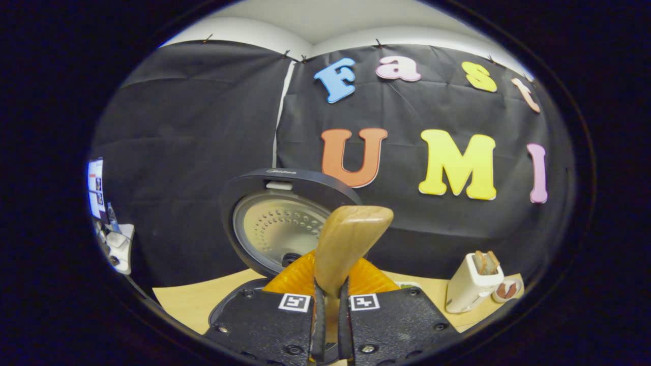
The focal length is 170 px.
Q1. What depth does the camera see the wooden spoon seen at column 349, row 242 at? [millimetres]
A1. 81

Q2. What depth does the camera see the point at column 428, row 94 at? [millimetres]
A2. 516

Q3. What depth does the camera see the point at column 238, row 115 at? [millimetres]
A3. 734

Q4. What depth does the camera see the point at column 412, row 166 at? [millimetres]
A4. 587

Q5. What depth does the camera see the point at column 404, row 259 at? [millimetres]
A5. 588

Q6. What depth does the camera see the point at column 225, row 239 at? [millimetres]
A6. 727

